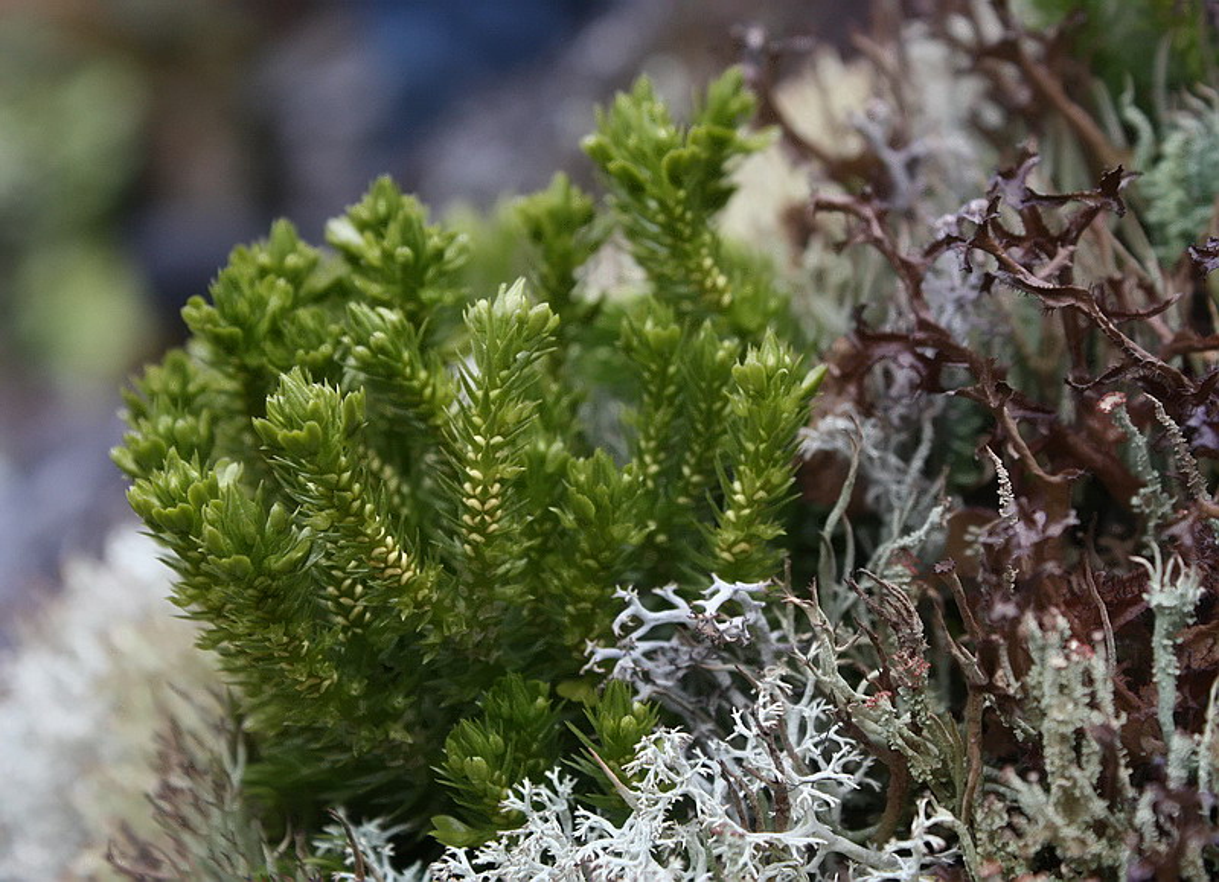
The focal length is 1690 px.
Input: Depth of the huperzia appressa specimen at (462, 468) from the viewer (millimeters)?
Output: Approximately 168 mm
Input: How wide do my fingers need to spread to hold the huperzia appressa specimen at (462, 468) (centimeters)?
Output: Approximately 8.0 cm
